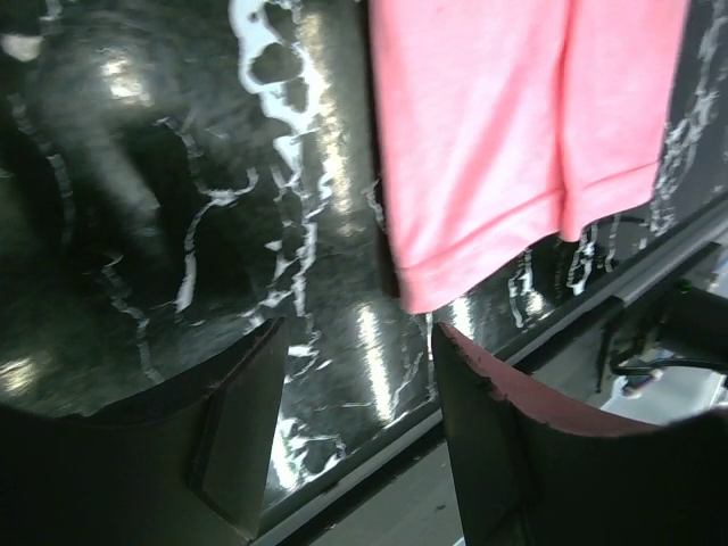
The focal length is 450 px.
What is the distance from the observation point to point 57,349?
12.6 cm

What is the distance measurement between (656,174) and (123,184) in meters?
0.340

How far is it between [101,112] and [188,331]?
7.1cm

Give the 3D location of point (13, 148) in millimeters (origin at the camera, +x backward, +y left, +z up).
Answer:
(-104, 84, 31)

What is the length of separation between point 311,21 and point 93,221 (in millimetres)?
86

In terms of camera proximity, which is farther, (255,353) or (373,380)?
(373,380)

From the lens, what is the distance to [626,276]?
1.172 ft

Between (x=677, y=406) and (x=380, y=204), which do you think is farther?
(x=677, y=406)

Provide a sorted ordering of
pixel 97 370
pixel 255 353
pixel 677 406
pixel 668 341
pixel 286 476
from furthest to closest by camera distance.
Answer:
pixel 677 406, pixel 668 341, pixel 286 476, pixel 97 370, pixel 255 353

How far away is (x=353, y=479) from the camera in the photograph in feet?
0.774

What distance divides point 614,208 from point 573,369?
0.469ft

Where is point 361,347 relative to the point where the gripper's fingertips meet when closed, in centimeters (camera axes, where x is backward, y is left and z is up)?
(-5.1, 0.0, -1.2)

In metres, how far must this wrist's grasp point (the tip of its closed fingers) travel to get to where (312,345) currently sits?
0.040

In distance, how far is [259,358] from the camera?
11.1 cm

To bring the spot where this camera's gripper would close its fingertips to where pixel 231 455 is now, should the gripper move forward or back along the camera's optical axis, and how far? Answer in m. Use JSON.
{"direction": "back", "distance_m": 0.059}

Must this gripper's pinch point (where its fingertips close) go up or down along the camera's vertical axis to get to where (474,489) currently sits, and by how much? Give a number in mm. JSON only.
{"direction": "down", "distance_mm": 28}

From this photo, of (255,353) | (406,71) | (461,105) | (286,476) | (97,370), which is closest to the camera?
(255,353)

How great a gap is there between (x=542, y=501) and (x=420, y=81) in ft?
0.466

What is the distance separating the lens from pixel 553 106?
0.208m

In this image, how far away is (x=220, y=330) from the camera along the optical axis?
15.5 centimetres

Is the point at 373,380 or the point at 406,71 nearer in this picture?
the point at 406,71

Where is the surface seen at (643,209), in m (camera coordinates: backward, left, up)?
(-0.323, -0.204, 0.049)

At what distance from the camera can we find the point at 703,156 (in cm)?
35.2

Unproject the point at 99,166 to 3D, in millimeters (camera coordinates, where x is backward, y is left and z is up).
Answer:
(-116, 70, 29)

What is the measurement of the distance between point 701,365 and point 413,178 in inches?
13.69

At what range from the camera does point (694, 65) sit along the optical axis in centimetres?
28.6

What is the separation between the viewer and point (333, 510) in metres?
0.238
